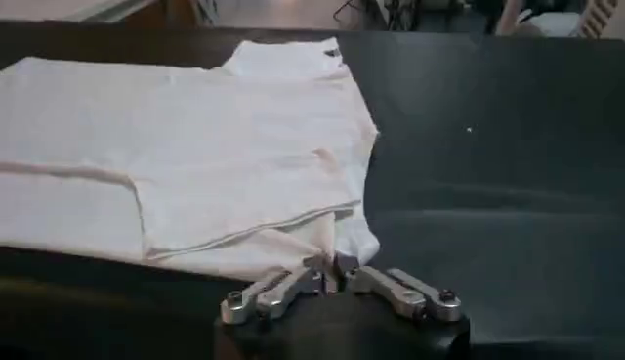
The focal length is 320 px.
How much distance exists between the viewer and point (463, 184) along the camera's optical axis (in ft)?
1.028

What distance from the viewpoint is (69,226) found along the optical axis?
11.17 inches

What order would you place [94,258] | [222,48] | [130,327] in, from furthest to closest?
[222,48]
[94,258]
[130,327]

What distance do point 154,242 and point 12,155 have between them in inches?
9.59

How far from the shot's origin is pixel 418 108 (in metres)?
0.418

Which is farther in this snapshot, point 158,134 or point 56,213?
point 158,134

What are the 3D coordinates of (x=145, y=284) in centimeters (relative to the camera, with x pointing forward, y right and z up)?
(24.3, -13.0, -7.7)

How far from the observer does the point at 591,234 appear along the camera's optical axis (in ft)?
0.868

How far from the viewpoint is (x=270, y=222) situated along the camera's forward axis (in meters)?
0.272

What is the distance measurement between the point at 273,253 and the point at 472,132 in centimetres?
27.8

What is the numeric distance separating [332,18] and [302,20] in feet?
1.018

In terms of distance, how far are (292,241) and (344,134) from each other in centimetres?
17.1

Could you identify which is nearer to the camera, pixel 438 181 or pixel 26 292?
pixel 26 292

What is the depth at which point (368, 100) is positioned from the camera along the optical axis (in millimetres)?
435

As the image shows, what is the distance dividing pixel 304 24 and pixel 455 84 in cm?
304.1

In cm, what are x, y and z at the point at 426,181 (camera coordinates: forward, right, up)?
(31.9, 11.2, 0.3)

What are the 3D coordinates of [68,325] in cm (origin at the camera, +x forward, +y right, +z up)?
(22.4, -17.5, -10.0)

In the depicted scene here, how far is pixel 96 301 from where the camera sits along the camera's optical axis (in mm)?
235

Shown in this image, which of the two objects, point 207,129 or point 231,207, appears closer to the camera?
point 231,207

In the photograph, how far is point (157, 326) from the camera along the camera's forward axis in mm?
220

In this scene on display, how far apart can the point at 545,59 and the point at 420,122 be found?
0.297 m

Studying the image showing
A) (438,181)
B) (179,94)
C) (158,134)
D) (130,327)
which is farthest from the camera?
(179,94)

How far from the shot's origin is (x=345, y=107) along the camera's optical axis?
1.363ft
